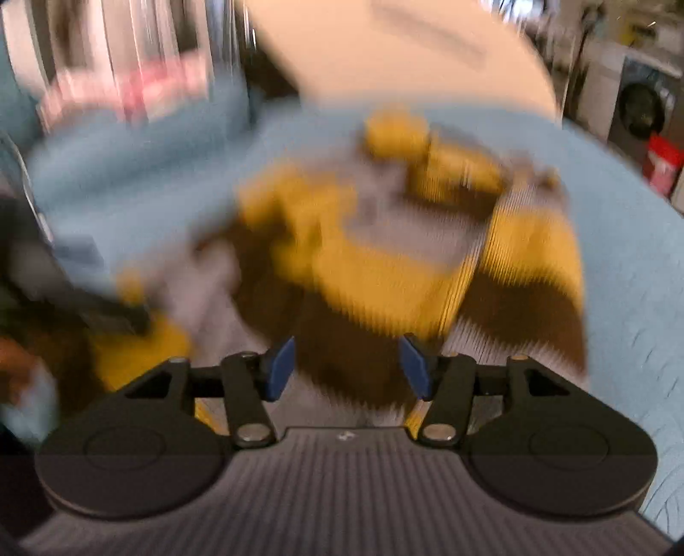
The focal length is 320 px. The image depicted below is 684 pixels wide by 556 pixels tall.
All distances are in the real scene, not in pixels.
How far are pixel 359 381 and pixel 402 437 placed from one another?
116 mm

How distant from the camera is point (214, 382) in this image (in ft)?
0.28

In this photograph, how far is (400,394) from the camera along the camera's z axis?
0.17 meters

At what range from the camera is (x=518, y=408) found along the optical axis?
6.4cm

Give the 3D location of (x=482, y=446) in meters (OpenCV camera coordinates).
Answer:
(0.027, 0.032, 0.054)

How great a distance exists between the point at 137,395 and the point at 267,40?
84.7 cm

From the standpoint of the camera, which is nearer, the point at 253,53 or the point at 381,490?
the point at 381,490

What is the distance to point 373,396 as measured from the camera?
168 millimetres

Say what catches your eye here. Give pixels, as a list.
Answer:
- sweater (384, 265)

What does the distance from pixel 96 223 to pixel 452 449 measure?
1.787ft

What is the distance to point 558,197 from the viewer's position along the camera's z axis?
292 mm

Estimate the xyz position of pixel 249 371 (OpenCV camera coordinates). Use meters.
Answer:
(-0.031, 0.026, 0.093)

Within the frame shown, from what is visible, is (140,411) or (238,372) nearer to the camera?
(140,411)

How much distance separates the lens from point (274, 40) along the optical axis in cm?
59.8

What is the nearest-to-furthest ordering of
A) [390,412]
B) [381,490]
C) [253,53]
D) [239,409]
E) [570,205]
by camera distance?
[381,490]
[239,409]
[390,412]
[570,205]
[253,53]

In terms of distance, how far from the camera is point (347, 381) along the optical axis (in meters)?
0.18

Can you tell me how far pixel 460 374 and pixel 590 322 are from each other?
0.18 meters

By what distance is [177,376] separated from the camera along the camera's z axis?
79mm
